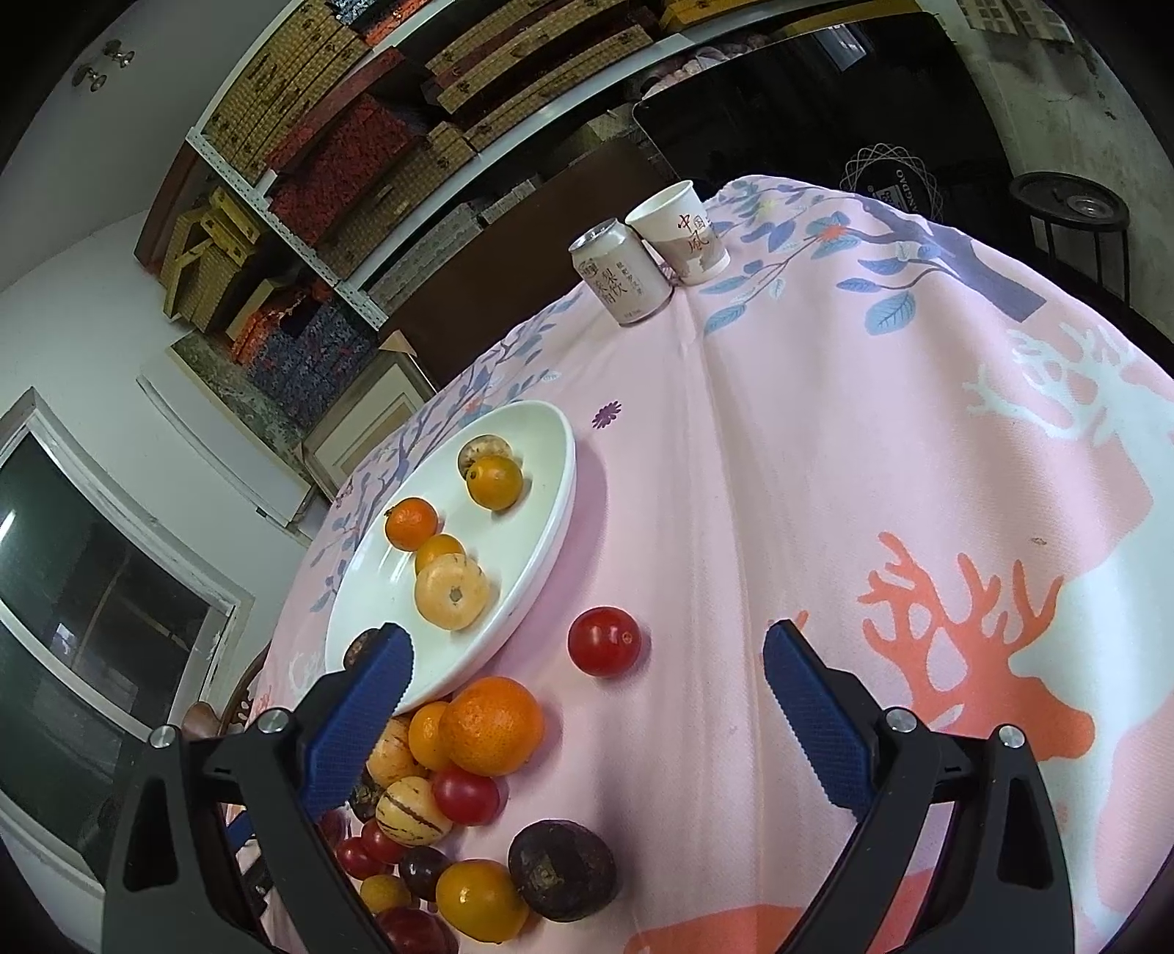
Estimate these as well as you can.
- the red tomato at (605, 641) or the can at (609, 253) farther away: the can
